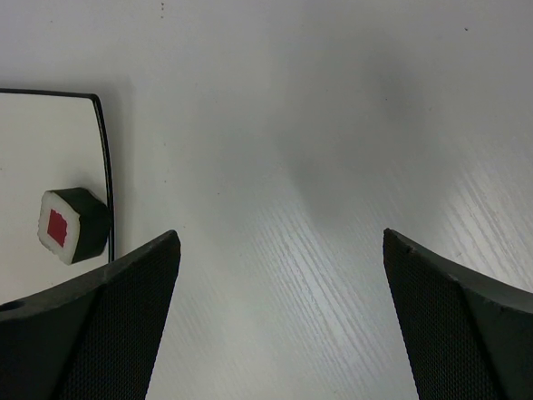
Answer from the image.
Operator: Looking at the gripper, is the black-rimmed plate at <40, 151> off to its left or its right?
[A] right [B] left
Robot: [B]
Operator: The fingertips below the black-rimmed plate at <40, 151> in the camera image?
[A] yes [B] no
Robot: [A]
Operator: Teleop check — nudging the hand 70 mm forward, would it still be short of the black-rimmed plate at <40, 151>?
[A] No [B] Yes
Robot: [B]
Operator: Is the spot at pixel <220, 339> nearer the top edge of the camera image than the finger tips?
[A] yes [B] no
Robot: [B]
